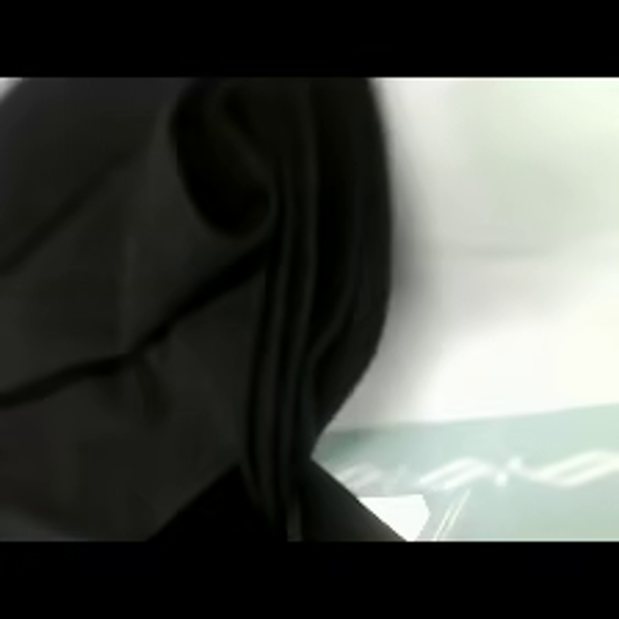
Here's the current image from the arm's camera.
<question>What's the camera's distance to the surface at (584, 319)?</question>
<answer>15.6 centimeters.</answer>
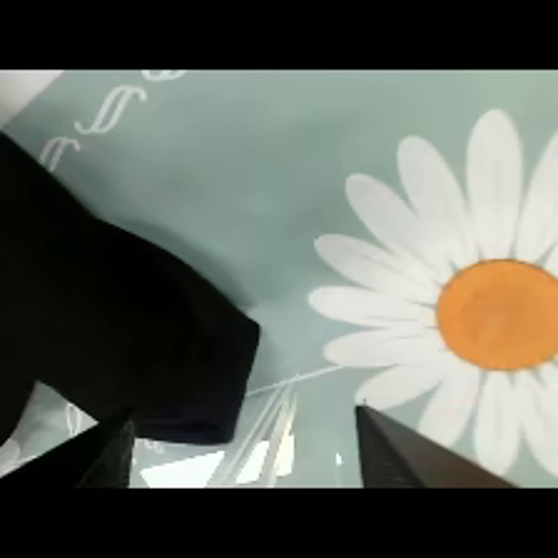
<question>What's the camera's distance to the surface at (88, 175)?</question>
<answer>22.1 centimeters.</answer>
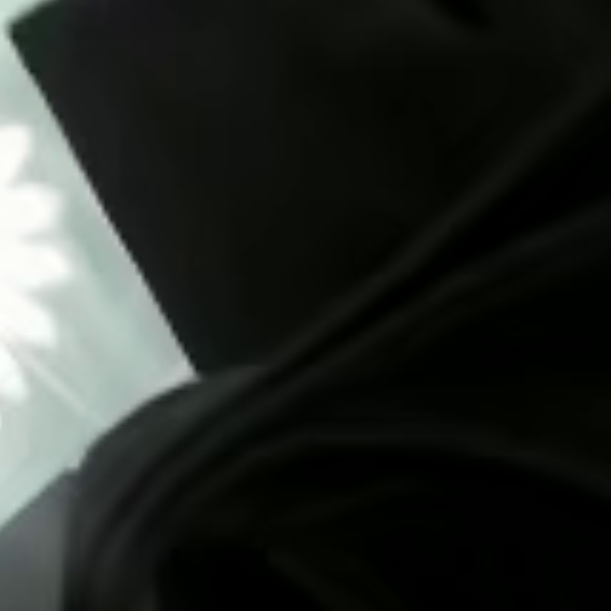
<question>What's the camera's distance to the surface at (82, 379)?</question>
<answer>39.0 centimeters.</answer>
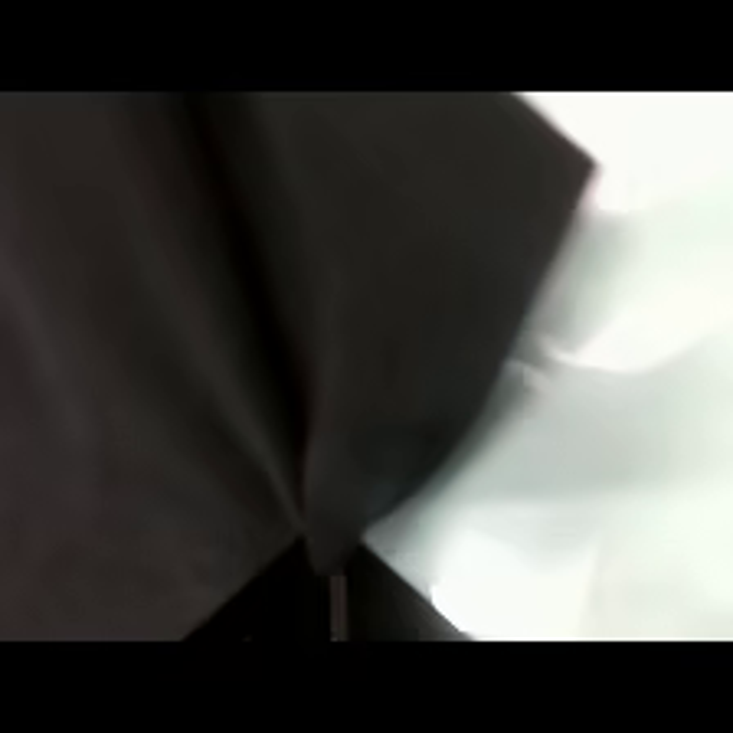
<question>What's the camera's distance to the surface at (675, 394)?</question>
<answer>12.7 centimeters.</answer>
